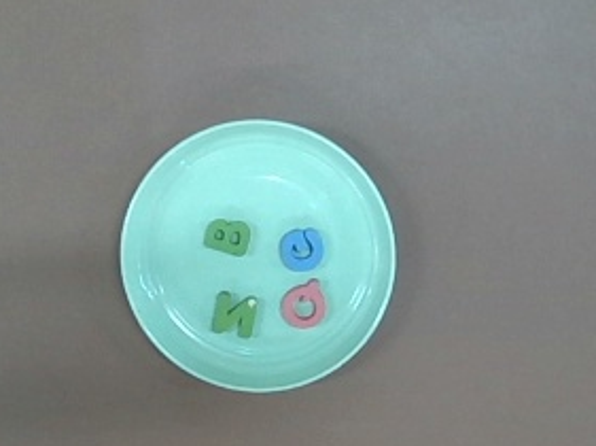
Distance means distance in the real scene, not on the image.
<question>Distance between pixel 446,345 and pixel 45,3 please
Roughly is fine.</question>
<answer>It's about 383mm.</answer>
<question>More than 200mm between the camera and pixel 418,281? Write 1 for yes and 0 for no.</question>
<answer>1</answer>
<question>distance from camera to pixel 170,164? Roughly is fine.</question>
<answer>Estimated at 590mm.</answer>
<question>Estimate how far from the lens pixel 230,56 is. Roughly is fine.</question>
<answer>599mm, roughly.</answer>
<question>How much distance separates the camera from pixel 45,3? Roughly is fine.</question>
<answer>Looks like 599mm.</answer>
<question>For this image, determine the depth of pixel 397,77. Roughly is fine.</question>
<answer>I'd estimate 598mm.</answer>
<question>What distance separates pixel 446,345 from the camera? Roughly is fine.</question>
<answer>Pixel 446,345 sits about 619mm away.</answer>
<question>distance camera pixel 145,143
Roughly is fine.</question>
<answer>Around 608mm.</answer>
